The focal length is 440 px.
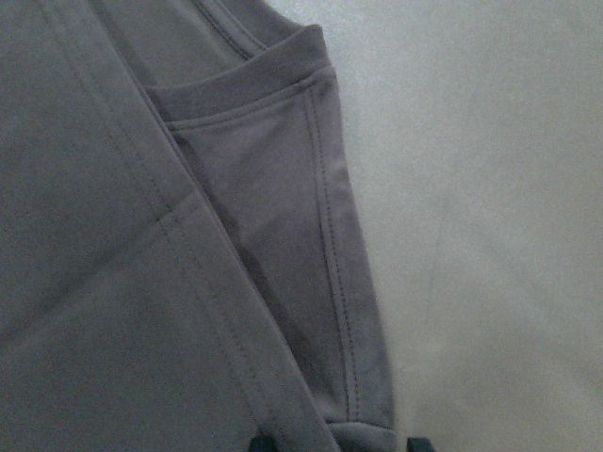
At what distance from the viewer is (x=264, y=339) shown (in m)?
0.16

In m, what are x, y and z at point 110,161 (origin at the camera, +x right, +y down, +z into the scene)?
(-0.079, -0.026, 0.179)

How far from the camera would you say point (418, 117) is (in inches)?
6.66

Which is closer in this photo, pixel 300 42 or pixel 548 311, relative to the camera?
pixel 548 311

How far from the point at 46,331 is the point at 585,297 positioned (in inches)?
7.91

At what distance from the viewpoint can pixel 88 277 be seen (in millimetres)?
173

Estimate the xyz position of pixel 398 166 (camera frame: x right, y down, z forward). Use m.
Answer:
(0.037, -0.022, 0.167)

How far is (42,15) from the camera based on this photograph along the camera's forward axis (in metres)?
0.20

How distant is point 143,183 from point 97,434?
0.10 m

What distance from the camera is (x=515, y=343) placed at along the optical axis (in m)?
0.15

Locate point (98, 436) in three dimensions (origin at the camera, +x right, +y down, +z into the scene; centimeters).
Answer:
(-7.7, 8.0, 16.4)

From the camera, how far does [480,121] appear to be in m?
0.17

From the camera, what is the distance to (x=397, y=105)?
171 mm

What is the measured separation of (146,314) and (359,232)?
0.287 ft

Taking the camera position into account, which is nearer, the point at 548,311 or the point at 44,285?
the point at 548,311

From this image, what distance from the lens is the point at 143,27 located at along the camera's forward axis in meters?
0.19

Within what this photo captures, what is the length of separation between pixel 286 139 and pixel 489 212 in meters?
0.08

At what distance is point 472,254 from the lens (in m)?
0.16

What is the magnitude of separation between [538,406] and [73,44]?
0.23 m

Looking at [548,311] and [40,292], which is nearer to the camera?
[548,311]
